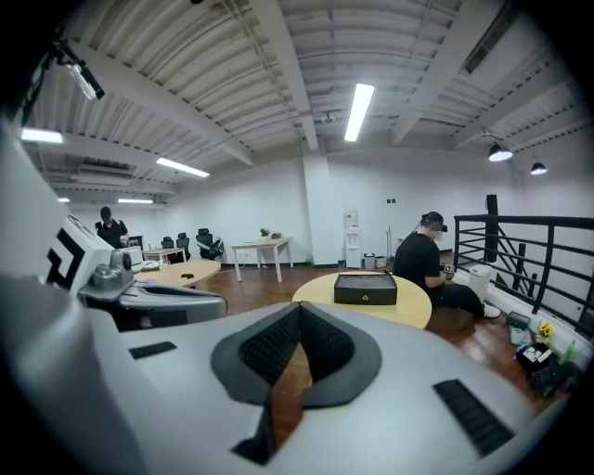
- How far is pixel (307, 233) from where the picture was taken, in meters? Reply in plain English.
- I'd estimate 3.23 meters.
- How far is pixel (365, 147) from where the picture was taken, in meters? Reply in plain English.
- I'd estimate 2.65 meters.
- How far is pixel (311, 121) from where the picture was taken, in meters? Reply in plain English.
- I'd estimate 1.86 meters.
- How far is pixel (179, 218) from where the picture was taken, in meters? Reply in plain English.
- I'd estimate 4.21 meters.
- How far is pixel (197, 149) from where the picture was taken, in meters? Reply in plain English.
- I'd estimate 2.45 meters.
